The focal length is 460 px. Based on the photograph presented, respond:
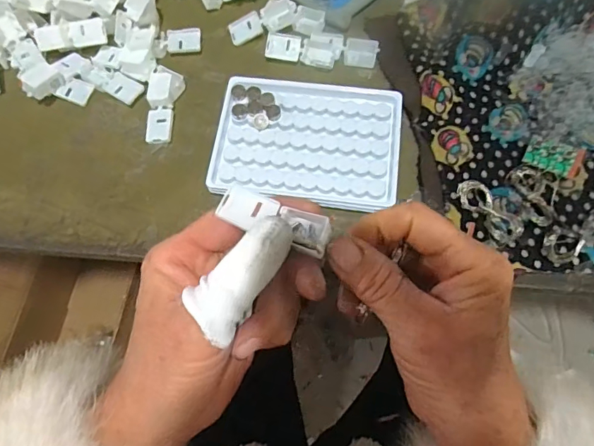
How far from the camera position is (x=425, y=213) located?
0.22 meters

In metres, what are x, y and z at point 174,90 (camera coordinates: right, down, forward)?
(-0.095, -0.103, 0.356)

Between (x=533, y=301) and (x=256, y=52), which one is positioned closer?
(x=256, y=52)

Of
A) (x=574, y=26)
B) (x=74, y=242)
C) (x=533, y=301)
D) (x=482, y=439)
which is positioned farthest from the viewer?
(x=533, y=301)

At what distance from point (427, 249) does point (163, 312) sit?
0.13m

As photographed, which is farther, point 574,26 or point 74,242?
point 574,26

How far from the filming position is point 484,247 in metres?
0.21

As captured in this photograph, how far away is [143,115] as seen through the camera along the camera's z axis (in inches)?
14.15

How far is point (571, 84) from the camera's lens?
1.147ft

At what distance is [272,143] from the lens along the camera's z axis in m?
0.33

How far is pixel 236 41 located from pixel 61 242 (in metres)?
0.21

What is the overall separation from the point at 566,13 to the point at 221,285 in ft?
1.11

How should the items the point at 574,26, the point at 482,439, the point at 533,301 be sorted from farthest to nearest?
the point at 533,301 > the point at 574,26 > the point at 482,439

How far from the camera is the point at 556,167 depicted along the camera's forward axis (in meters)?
0.32

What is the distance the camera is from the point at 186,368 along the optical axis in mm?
200

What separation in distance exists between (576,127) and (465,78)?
0.09m

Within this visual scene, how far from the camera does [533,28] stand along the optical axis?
35.1 cm

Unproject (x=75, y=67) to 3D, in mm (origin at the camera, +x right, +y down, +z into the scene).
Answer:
(-178, -125, 369)

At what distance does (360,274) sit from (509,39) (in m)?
0.25

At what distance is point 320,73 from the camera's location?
14.67 inches

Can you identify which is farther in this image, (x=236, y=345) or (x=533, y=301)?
(x=533, y=301)

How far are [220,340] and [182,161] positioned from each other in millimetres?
181

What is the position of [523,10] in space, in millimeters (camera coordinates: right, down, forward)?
(173, -162, 352)
